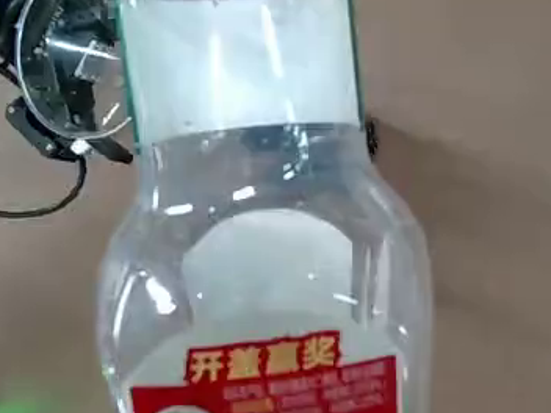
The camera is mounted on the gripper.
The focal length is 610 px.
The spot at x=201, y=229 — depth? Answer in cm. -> 10.3 cm
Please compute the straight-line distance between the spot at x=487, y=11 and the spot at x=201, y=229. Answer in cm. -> 59.5 cm
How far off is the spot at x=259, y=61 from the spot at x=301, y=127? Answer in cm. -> 1.3 cm
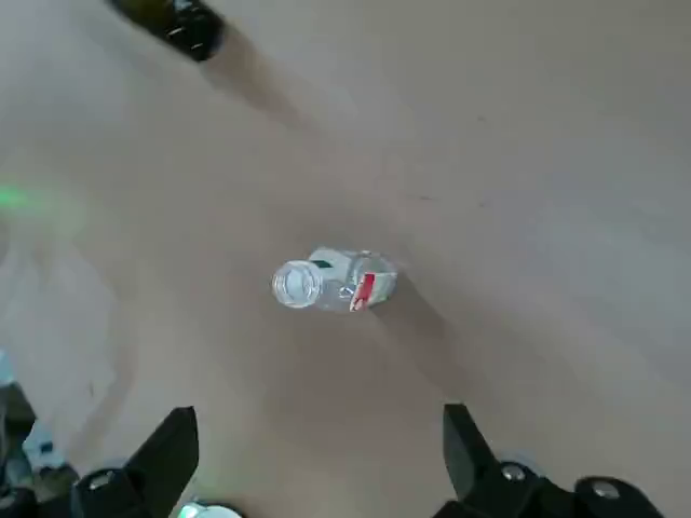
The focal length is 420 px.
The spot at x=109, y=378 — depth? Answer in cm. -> 74.6 cm
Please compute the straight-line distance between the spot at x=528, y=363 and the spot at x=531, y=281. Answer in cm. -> 9.0 cm
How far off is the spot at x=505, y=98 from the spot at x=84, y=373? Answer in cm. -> 83.8 cm
